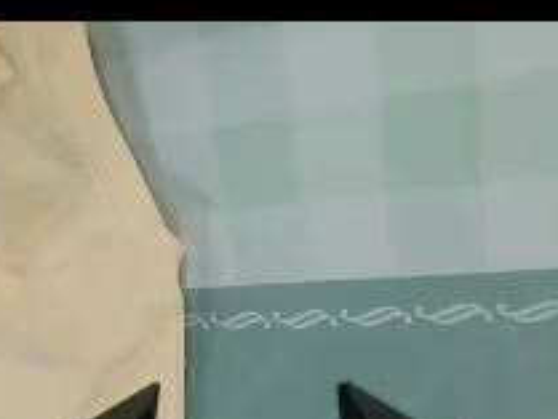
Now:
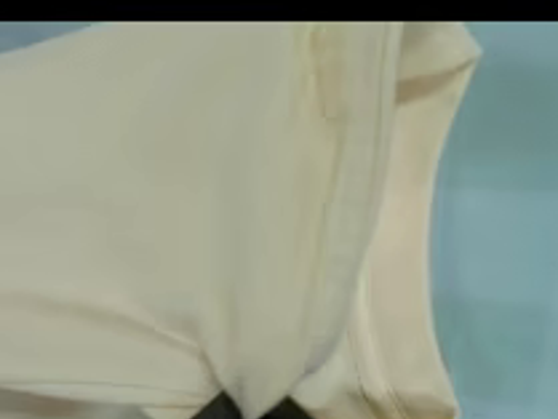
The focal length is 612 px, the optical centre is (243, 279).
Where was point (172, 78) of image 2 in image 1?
out of view
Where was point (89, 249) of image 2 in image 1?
out of view
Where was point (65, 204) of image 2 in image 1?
out of view
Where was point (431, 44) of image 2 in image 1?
out of view
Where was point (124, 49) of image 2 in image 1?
out of view
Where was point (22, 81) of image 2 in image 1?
out of view
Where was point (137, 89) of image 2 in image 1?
out of view
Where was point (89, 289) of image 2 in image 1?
out of view
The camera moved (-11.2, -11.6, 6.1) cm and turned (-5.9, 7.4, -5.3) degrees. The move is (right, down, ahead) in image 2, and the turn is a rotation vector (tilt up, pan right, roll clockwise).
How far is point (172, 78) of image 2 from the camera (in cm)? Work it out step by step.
Same point in image 1: out of view, so can't triangulate
Depth ≈ 20.9 cm
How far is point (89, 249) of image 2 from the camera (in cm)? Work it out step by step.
Same point in image 1: out of view, so can't triangulate
Depth ≈ 22.8 cm
